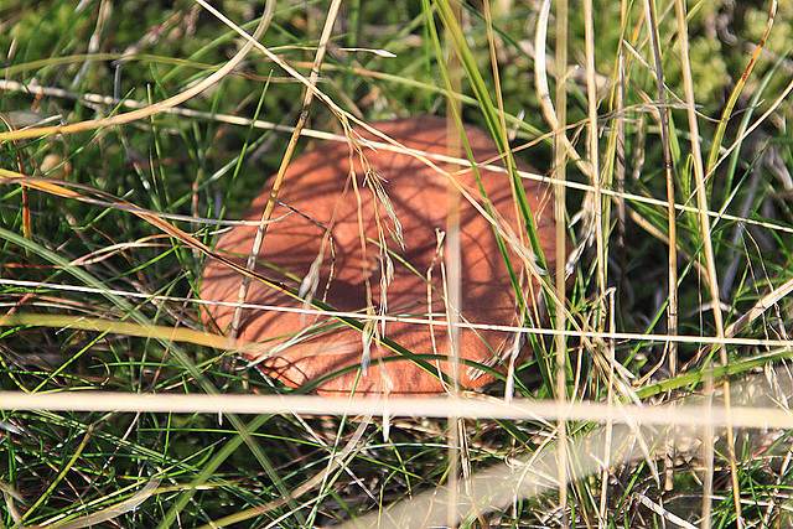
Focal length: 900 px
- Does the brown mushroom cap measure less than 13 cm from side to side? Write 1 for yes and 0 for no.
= 1
